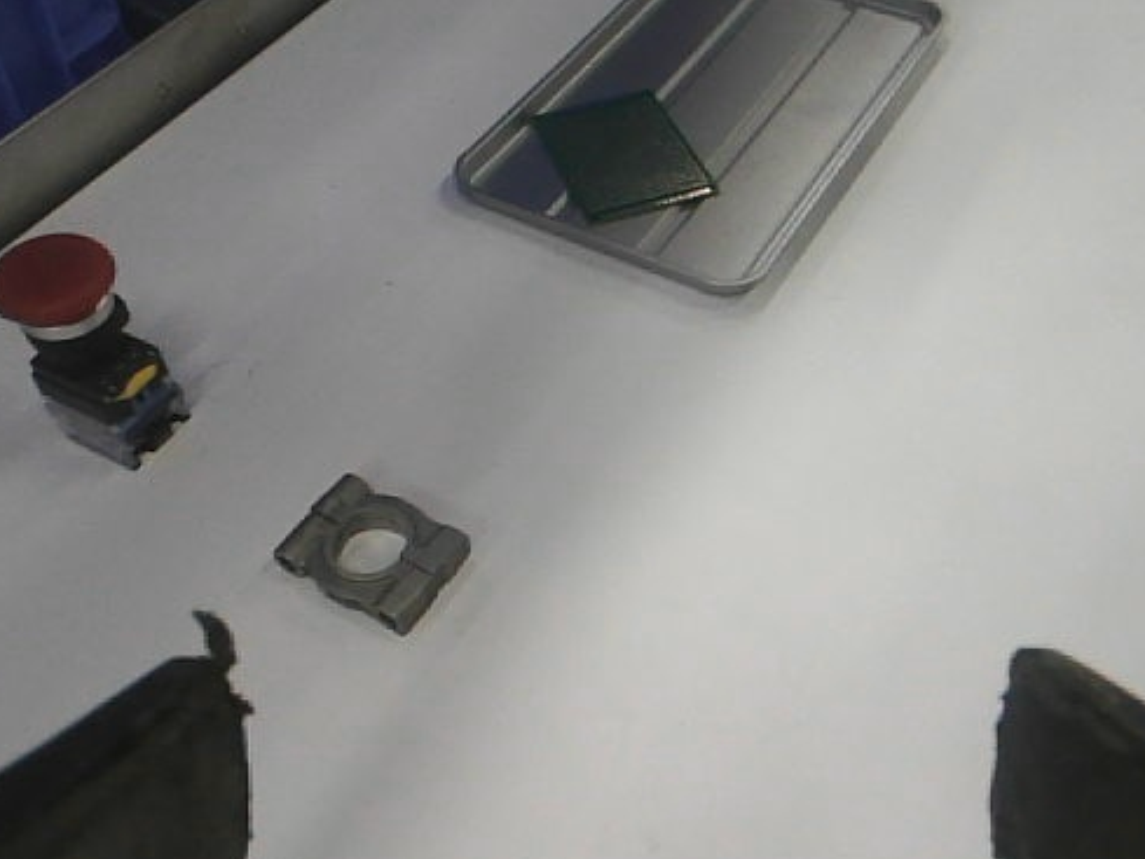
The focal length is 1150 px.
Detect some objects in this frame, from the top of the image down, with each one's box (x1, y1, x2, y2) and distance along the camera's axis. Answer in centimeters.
- dark green square plate: [532, 91, 717, 222], 50.7 cm
- gray metal bracket: [274, 475, 471, 634], 35.7 cm

